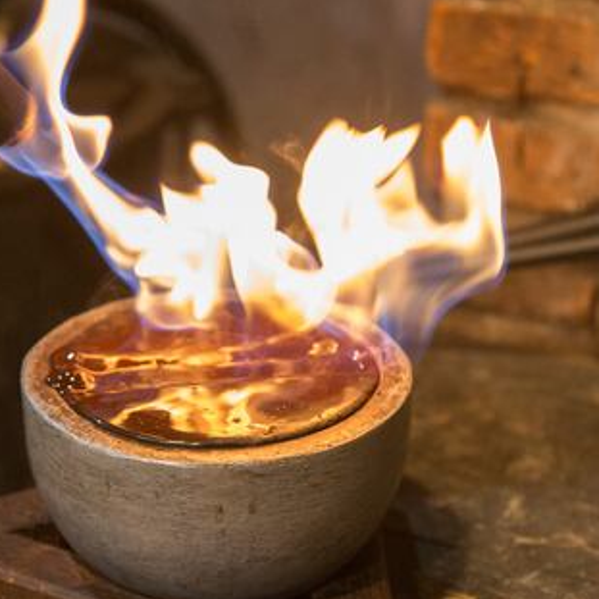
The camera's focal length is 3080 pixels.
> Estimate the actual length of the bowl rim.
16 centimeters
